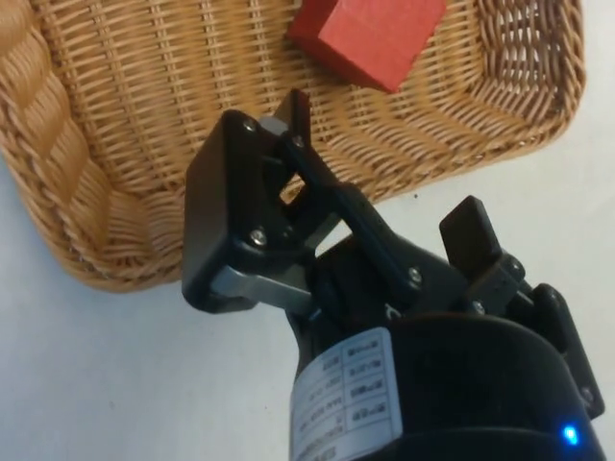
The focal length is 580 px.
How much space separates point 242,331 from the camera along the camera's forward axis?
1.260 ft

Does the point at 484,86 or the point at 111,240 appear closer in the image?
the point at 111,240

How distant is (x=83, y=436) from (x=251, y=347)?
4.59 inches

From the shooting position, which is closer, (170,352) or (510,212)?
(170,352)

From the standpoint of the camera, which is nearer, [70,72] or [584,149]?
[70,72]

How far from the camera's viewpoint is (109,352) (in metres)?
0.35

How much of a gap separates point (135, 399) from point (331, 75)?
23.3 cm

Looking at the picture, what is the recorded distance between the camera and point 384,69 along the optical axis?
0.28 metres

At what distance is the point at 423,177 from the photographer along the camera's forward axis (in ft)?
1.04

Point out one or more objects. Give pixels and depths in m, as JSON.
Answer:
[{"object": "cube", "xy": [367, 36], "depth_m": 0.273}]

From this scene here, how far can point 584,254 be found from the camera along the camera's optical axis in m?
0.47

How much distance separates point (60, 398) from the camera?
1.160 feet

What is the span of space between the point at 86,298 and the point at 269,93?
157mm

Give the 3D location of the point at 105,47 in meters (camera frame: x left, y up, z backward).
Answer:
(0.099, 0.094, -0.286)

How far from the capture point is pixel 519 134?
0.33 metres

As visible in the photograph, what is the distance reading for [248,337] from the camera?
0.39m

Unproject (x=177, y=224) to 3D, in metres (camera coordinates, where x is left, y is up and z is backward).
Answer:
(0.068, 0.008, -0.299)

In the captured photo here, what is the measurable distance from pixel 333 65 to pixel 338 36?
0.135 feet
